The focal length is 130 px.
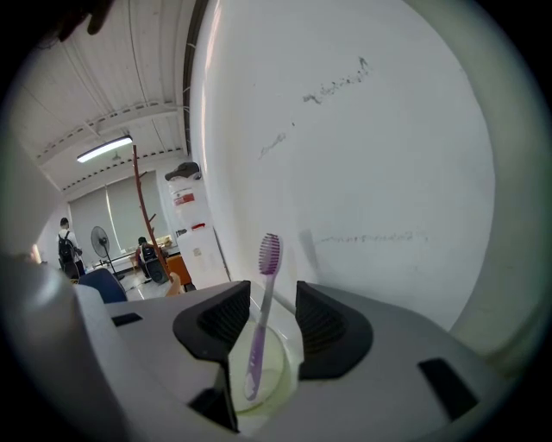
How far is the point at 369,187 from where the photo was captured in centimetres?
5.4

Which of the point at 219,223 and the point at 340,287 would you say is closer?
the point at 340,287

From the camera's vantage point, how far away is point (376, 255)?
0.058m

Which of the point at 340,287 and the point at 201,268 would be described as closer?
the point at 340,287

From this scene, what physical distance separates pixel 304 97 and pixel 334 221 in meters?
0.082

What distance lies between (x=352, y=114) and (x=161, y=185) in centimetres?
419.4

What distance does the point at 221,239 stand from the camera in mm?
731

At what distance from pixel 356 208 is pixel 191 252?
1060mm

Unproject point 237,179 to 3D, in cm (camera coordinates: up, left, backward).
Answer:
(6.2, 6.6, -21.2)

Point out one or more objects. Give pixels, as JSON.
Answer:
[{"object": "purple toothbrush", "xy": [261, 321]}]

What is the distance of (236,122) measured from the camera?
0.159m

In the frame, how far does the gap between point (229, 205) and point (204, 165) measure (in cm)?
44.1

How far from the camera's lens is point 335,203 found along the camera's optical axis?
0.074 metres

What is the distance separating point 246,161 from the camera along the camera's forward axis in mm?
164

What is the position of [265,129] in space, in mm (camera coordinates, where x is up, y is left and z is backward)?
(83, 11, -110)

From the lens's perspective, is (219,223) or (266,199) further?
(219,223)

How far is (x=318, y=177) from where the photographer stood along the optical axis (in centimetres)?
7.8

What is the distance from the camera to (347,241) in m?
0.073
